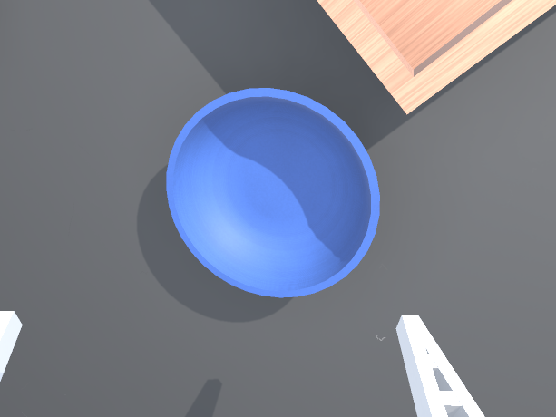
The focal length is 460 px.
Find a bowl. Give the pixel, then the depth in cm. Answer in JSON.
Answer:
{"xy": [273, 192], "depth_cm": 19.6}

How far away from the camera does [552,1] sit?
0.127 m

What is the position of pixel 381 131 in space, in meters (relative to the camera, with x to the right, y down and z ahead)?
(0.040, -0.030, 0.180)

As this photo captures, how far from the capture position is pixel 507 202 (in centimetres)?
17.8

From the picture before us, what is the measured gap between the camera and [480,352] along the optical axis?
0.202m

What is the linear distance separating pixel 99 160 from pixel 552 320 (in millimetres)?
210

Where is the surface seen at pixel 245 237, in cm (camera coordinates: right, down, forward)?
(-1.5, 1.3, 20.4)

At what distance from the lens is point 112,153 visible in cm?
21.5

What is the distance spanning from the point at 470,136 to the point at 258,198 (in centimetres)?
8.6

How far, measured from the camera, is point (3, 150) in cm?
23.3

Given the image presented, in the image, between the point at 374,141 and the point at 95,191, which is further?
the point at 95,191

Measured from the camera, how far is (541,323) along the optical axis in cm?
19.1

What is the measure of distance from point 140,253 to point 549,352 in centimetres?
18.9

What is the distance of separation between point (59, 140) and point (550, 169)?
0.212 metres

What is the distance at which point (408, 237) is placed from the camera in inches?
7.57

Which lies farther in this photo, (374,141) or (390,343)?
(390,343)

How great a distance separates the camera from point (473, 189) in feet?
0.588
